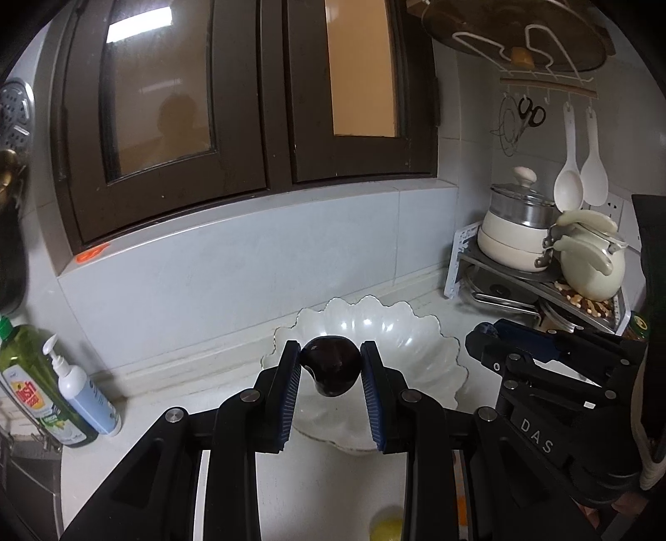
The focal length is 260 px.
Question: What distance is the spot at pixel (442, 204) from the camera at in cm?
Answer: About 50.2 centimeters

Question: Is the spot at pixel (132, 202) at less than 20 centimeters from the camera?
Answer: No

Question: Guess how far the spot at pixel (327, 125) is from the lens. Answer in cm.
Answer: About 38.6 centimeters

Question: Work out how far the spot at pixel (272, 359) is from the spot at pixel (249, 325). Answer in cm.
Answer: About 9.0 centimeters

